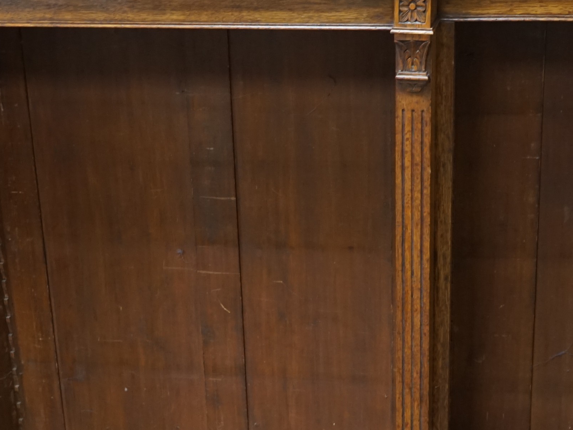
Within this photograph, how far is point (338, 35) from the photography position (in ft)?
7.62

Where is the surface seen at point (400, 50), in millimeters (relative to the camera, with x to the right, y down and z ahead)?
(171, -245, 1997)

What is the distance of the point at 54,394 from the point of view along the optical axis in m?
2.69

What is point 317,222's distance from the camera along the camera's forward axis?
8.03 ft

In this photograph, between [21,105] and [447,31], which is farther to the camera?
[21,105]

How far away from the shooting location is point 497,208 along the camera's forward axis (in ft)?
7.77

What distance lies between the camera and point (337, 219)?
96.0 inches

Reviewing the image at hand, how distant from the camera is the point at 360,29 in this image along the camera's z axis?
2.17m

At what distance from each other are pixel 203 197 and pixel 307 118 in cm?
26

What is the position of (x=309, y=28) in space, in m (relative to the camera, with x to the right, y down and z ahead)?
(0.04, -0.30, 2.14)

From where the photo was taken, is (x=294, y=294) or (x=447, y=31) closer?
(x=447, y=31)

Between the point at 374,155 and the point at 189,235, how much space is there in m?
0.40

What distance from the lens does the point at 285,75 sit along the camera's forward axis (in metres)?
2.36

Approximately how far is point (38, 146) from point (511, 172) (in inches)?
35.0

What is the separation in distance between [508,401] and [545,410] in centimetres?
7

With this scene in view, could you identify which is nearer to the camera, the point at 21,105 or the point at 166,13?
the point at 166,13

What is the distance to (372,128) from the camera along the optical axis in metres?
2.36

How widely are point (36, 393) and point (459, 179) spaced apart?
39.2 inches

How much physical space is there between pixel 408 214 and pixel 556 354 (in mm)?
535

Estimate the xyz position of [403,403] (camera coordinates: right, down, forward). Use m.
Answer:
(0.20, 0.32, 2.21)

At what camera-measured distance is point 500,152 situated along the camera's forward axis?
2335 millimetres
